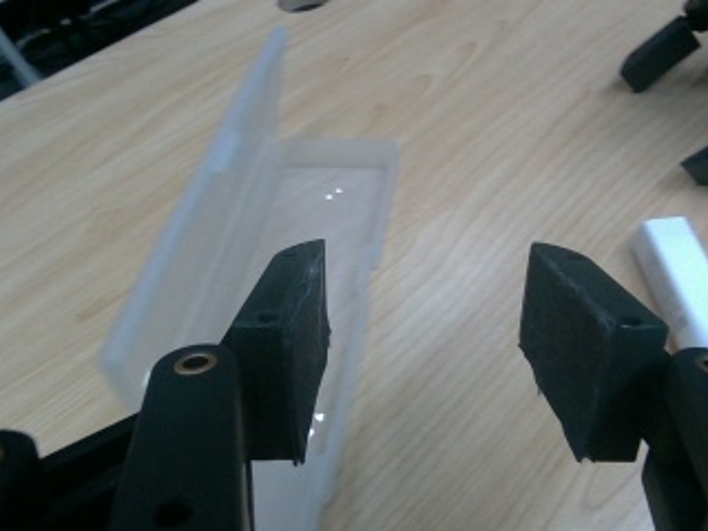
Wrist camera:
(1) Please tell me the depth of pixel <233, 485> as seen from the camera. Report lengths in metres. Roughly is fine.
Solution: It's 0.05 m away.
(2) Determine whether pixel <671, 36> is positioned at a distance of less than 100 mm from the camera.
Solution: No
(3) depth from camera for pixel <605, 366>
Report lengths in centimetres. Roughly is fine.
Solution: 7 cm.
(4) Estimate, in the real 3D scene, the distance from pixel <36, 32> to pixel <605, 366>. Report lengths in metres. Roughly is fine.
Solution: Approximately 1.98 m.
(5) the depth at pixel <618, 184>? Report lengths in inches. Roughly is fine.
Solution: Depth: 10 in.
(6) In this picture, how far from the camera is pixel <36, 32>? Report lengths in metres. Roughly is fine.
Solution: Maybe 1.57 m.
